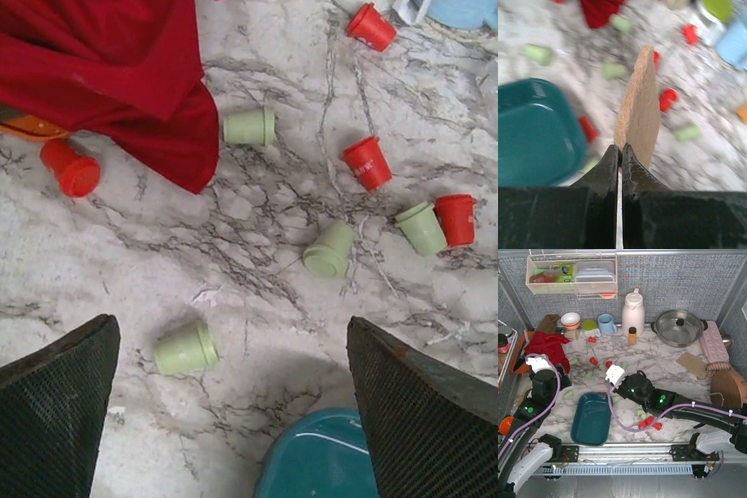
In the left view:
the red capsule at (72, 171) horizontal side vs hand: left
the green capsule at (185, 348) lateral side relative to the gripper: left
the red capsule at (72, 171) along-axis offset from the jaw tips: 7.8 in
